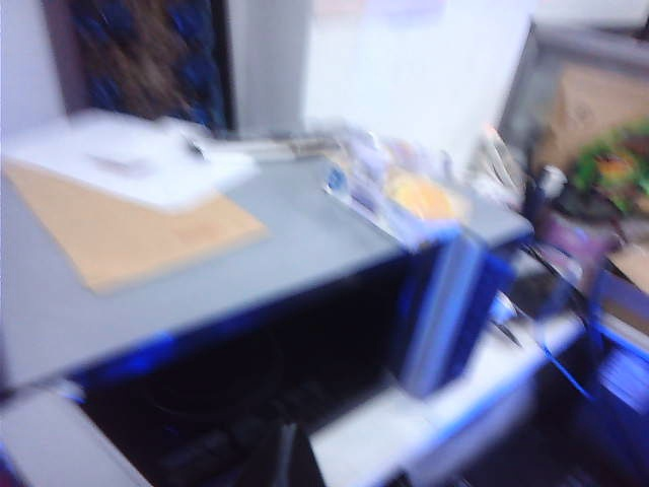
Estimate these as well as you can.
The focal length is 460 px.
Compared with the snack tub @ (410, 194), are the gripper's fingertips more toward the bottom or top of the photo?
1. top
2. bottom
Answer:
2
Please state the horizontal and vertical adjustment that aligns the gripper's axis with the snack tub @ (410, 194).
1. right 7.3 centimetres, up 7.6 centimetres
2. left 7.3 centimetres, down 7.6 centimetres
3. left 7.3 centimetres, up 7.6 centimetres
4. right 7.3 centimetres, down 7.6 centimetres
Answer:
4
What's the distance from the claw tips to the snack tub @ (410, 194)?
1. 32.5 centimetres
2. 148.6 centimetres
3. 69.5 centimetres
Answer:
1
